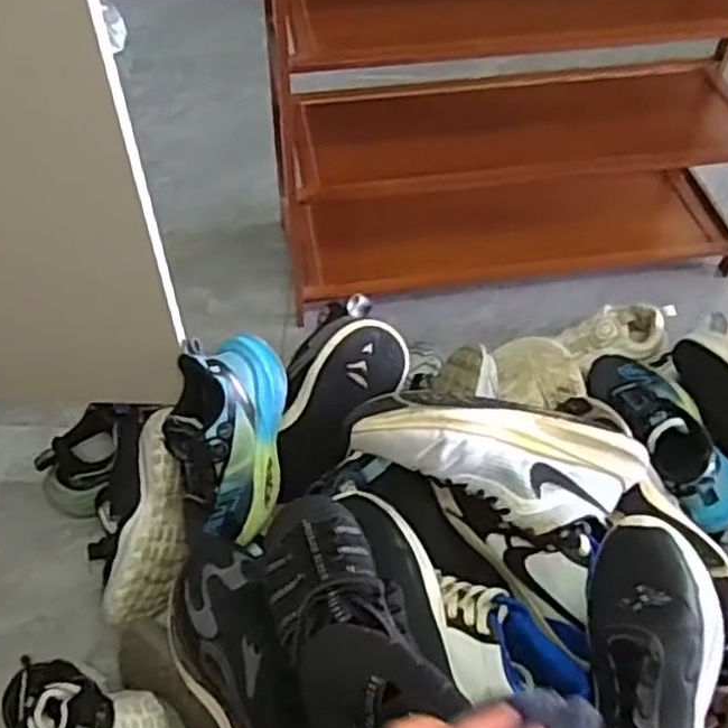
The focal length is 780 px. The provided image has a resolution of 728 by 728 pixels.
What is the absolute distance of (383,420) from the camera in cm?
66.9

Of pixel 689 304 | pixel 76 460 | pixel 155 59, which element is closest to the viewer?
pixel 76 460

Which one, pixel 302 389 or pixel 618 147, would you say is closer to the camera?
pixel 302 389

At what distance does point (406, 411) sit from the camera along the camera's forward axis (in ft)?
2.208

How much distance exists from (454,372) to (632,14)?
1.853ft

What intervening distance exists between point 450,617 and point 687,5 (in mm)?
812

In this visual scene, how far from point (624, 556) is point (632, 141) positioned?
705 millimetres

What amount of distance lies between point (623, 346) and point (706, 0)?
444 millimetres

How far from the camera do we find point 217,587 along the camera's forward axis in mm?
743

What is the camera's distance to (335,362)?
83.6 cm

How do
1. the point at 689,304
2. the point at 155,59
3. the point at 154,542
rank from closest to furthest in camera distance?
the point at 154,542 < the point at 689,304 < the point at 155,59

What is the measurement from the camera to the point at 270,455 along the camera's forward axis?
0.826 meters

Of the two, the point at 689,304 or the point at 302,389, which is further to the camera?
the point at 689,304

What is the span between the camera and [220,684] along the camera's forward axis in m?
0.679

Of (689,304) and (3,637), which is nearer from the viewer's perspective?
(3,637)

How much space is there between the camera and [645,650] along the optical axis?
2.009ft

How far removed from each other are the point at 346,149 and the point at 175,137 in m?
0.412

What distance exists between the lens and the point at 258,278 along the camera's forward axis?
1171 millimetres

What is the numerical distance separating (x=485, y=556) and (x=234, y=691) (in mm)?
263

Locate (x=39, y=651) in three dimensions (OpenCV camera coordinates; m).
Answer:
(-0.348, 0.308, 0.839)

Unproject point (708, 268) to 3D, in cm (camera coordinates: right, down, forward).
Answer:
(53.7, -15.0, 123.3)

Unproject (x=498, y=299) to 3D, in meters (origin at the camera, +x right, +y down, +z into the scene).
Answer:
(0.192, -0.093, 1.121)

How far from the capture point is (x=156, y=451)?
816 millimetres
